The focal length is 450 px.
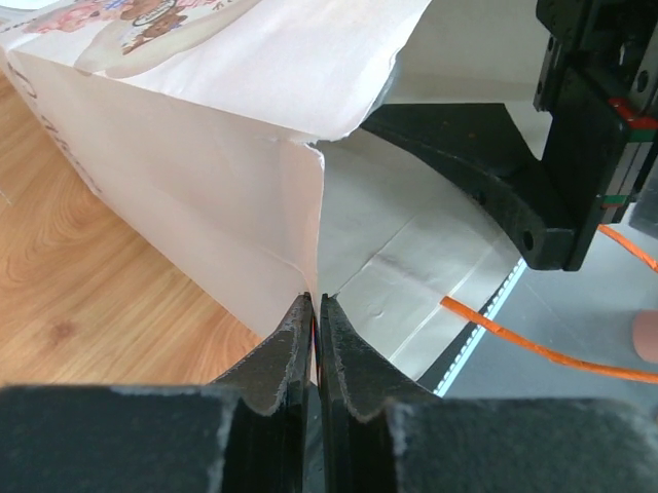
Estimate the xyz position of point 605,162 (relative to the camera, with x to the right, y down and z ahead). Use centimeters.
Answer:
(8.7, -2.6, 14.1)

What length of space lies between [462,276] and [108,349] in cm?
25.0

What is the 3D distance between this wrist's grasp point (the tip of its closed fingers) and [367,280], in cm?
6.5

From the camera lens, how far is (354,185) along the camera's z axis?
24.2 cm

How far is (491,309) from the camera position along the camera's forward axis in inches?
17.82

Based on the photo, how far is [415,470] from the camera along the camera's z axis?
0.03 meters

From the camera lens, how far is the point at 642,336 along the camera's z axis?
1.757 ft

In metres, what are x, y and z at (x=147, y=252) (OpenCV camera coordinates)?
(-0.136, 0.004, 0.329)

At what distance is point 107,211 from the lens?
0.32 m

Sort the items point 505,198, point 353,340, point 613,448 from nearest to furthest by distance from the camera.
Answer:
point 613,448, point 353,340, point 505,198

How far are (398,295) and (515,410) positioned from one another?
0.562ft

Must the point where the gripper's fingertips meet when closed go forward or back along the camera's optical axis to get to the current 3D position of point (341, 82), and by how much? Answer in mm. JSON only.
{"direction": "back", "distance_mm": 30}

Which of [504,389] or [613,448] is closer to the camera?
[613,448]

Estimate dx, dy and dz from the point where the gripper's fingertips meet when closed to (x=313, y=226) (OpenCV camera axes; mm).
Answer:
(0, -25, -22)

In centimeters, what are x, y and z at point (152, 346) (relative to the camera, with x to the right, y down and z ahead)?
(-13.0, 7.4, 32.3)

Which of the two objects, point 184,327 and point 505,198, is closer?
point 505,198

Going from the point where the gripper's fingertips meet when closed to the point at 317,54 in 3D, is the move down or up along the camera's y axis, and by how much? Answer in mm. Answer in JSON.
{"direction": "up", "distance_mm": 74}

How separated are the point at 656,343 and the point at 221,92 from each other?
0.60 m

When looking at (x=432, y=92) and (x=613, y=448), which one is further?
(x=432, y=92)

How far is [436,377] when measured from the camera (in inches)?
16.38

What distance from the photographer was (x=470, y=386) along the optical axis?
0.43 metres

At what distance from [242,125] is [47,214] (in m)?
0.25

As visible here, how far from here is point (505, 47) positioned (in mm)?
225

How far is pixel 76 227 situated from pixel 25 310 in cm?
6.5

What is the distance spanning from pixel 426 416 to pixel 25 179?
351mm

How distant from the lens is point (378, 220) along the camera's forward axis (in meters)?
0.23

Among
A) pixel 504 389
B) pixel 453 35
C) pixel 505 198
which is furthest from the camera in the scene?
pixel 504 389
